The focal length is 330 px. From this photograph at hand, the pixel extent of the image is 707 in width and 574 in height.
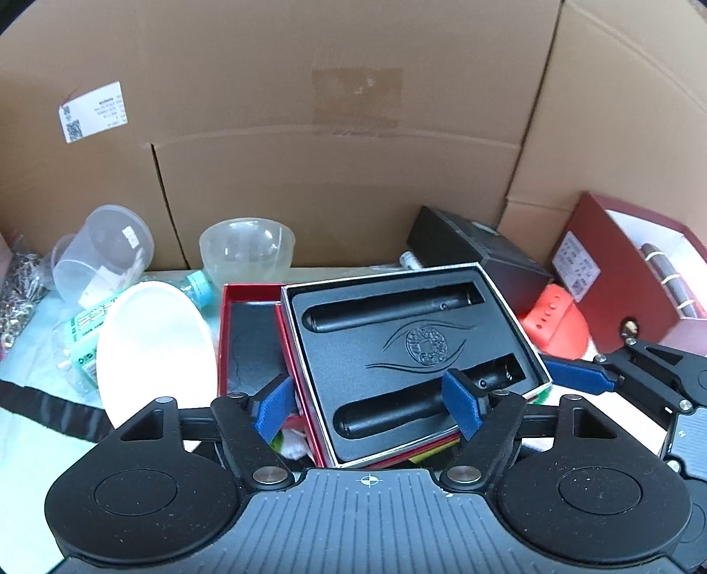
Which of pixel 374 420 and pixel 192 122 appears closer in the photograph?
pixel 374 420

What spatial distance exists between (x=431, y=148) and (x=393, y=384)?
20.9cm

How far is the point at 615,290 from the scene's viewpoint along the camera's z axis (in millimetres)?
255

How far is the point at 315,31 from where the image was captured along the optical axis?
178 mm

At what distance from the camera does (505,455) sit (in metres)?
0.066

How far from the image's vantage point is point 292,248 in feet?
0.968

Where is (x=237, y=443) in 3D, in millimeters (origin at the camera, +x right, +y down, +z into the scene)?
(-31, 36, 70)

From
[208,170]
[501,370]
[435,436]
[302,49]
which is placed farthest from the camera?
[208,170]

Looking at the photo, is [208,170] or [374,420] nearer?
[374,420]

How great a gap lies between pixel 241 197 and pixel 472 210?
22.3 centimetres

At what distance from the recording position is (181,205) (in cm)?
26.5

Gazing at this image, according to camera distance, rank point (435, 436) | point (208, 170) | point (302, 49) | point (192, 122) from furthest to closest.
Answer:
point (208, 170), point (192, 122), point (302, 49), point (435, 436)

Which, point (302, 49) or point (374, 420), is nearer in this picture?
point (374, 420)

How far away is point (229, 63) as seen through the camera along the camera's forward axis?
18.4 cm

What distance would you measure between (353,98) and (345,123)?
0.023 metres

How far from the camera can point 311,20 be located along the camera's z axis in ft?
0.563

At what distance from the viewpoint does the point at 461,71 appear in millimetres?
211

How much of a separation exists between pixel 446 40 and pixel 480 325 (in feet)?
0.694

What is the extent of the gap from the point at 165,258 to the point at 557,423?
1.191 ft

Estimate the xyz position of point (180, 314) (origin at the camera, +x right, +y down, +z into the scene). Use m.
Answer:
(-0.115, 0.011, 0.184)

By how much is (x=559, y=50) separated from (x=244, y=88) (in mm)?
265

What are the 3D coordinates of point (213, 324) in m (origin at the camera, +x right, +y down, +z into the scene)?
(-0.135, 0.025, 0.272)

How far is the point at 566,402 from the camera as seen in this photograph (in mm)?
84
